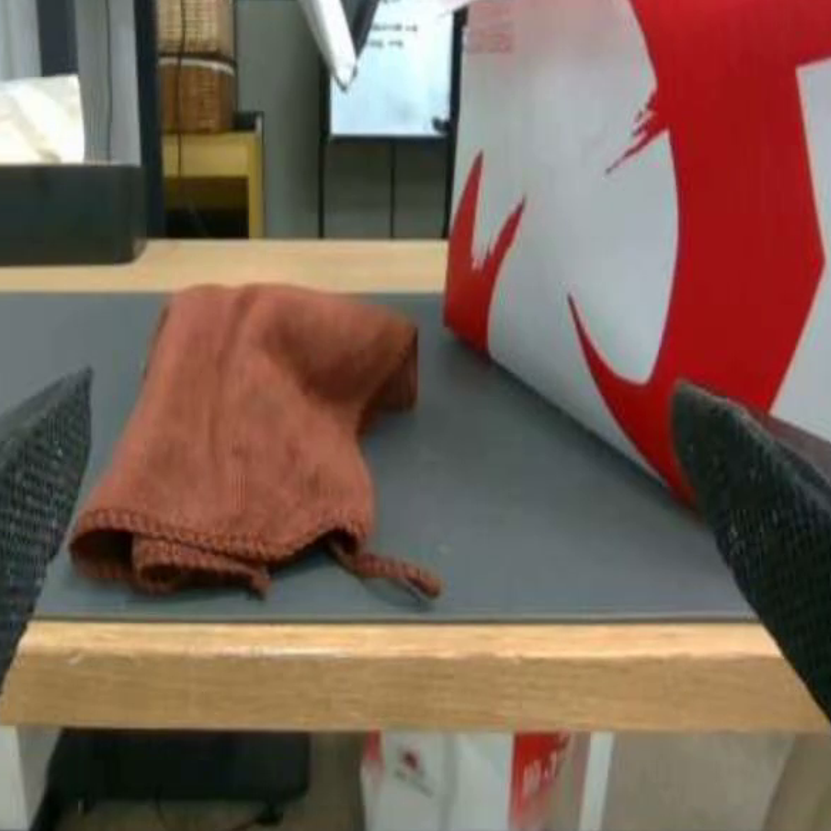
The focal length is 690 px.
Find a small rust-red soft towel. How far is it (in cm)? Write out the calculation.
Location: (261, 433)
Edge pixels: (254, 592), (260, 283)
Apparent span = √((260 − 254)² + (592 − 283)²) = 309 px
Real span ≈ 11.8 cm
Depth = focal length × real span / apparent span = 690 × 11.8 / 309 = 26.3 cm
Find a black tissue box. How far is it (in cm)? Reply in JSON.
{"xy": [19, 211], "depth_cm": 69.2}
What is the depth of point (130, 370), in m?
0.419
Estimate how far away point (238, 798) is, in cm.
110.7
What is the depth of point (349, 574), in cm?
24.3
